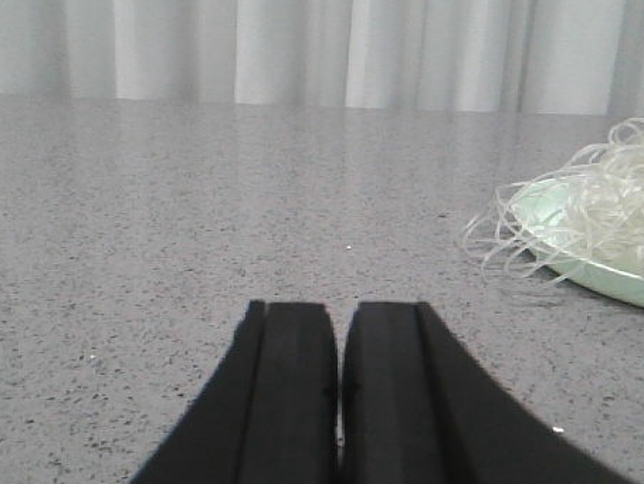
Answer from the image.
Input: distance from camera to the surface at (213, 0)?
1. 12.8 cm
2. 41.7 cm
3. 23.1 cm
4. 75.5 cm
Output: 4. 75.5 cm
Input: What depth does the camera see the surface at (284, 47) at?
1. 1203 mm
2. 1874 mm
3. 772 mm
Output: 3. 772 mm
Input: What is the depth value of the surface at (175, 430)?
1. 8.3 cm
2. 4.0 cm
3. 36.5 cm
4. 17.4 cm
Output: 1. 8.3 cm
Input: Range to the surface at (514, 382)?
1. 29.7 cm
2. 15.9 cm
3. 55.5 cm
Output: 1. 29.7 cm
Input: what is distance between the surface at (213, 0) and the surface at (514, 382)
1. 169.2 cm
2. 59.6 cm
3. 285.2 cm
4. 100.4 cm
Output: 2. 59.6 cm
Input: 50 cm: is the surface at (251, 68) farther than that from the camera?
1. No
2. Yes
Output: 2. Yes
